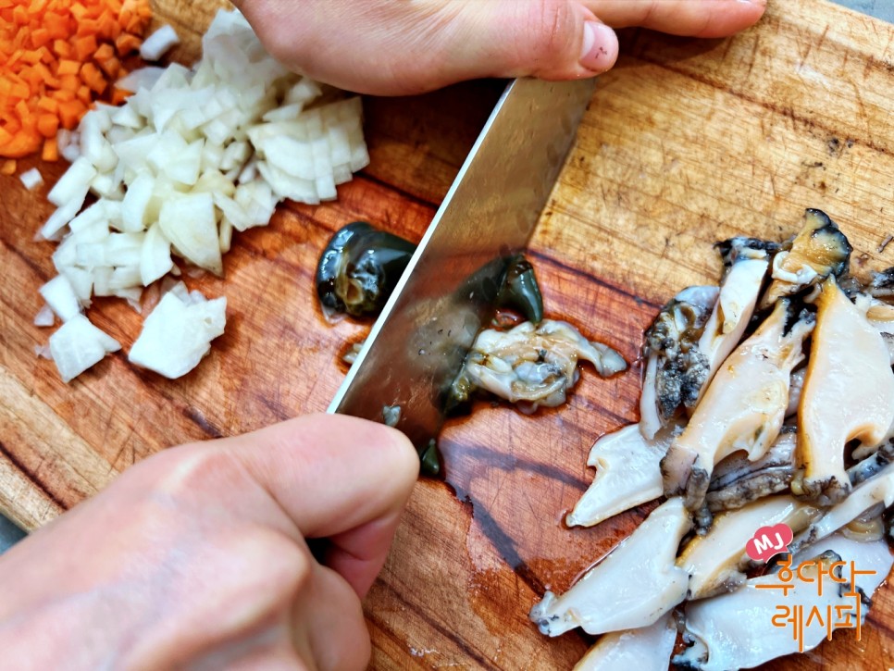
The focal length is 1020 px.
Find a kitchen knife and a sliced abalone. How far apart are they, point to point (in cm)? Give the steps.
Kitchen knife: pixel (465, 259), depth ≈ 37.2 cm
Sliced abalone: pixel (625, 581), depth ≈ 34.1 cm
Difference across the image ≈ 12.2 cm
Depth difference = 37.2 - 34.1 = 3.1 cm
Distance = sqrt(difference across the image^2 + depth difference^2) = sqrt(12.2^2 + 3.1^2) = 12.6 cm
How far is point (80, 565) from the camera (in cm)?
25.5
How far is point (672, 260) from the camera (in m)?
0.386
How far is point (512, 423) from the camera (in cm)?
37.6
